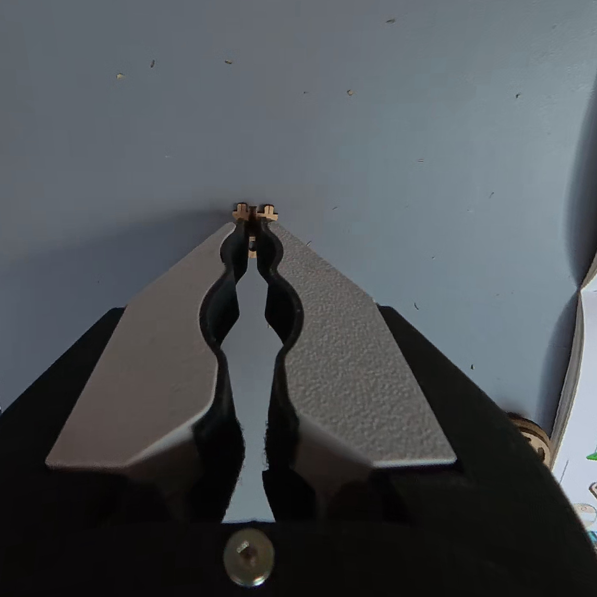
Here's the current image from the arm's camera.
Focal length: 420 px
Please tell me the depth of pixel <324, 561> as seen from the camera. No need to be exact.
2 in
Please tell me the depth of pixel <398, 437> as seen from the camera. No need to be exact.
3 in
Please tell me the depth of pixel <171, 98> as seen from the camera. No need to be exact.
5 in
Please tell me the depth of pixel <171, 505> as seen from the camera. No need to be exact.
3 in
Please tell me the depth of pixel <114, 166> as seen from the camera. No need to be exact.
6 in
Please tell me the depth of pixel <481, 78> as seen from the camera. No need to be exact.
5 in
